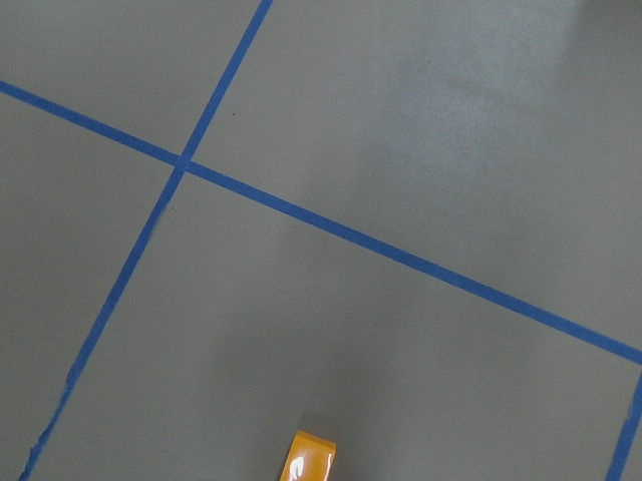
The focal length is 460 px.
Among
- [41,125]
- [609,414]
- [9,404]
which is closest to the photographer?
[609,414]

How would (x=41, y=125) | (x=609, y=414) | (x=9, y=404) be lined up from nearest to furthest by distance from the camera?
(x=609, y=414)
(x=9, y=404)
(x=41, y=125)

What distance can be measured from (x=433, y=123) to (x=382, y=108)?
45mm

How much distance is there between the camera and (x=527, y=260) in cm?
36.6

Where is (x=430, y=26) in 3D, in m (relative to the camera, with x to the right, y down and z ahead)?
(0.095, -0.186, 0.405)

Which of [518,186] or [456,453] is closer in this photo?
[456,453]

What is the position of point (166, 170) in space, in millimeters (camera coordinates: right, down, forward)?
(-134, -58, 397)

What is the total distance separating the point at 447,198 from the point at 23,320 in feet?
1.19

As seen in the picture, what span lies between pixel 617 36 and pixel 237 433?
0.45 m

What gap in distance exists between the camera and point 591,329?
354mm

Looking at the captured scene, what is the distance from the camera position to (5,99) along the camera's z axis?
1.370ft

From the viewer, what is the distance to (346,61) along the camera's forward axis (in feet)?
1.32

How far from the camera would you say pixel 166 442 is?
0.36 meters

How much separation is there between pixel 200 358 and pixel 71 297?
0.395 ft

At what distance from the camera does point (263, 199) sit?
387 millimetres

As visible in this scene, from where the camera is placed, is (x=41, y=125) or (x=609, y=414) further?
(x=41, y=125)

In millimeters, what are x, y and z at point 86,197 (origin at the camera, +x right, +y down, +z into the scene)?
(-201, -35, 396)

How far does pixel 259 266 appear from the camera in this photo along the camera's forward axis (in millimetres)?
377

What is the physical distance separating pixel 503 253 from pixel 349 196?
13.0 centimetres

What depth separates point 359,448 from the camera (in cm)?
34.9

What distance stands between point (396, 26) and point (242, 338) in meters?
0.30

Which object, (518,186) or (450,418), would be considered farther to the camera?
(518,186)

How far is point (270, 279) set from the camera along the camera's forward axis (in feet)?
1.23
